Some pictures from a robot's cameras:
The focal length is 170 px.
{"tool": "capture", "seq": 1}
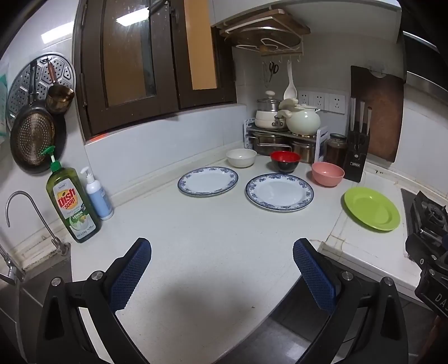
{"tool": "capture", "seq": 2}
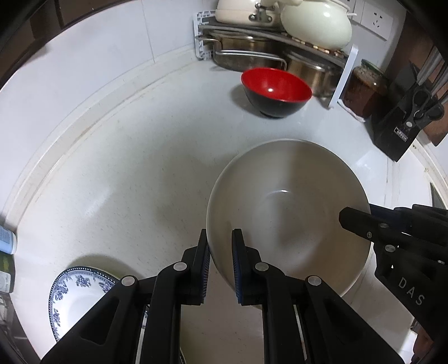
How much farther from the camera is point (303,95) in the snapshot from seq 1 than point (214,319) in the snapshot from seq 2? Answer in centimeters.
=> 55 centimetres.
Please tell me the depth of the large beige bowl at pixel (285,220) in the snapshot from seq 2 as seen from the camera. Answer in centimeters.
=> 15 centimetres.
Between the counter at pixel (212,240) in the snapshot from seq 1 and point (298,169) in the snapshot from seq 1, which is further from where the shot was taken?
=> Point (298,169) in the snapshot from seq 1.
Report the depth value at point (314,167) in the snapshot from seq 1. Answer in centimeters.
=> 57 centimetres.
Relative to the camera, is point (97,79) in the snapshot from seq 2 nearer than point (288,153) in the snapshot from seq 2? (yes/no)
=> No.
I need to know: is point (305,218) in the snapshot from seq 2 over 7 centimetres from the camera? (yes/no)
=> Yes.
